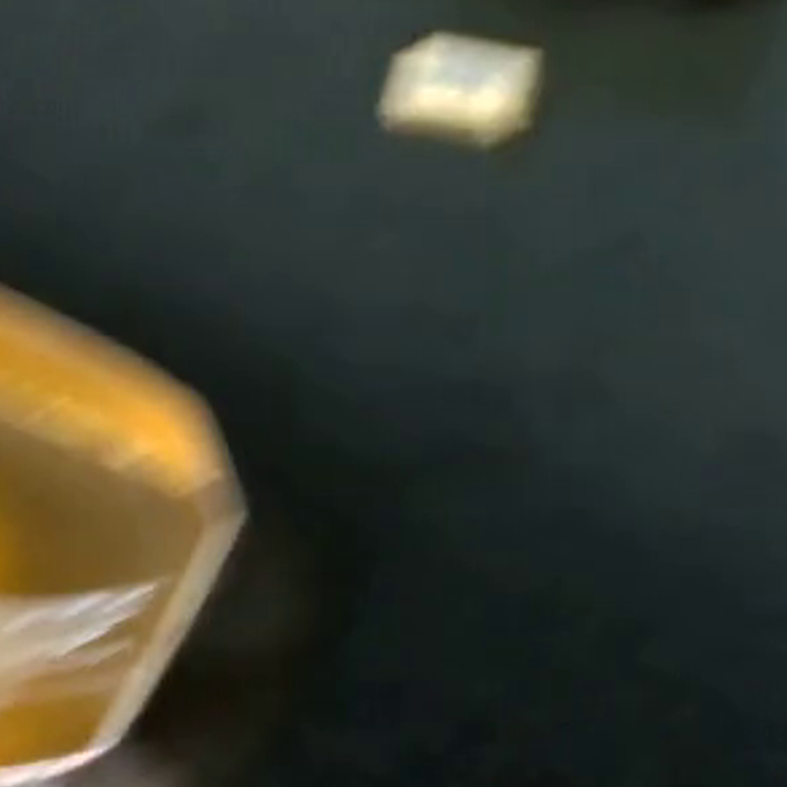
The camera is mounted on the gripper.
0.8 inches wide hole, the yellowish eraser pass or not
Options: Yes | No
No
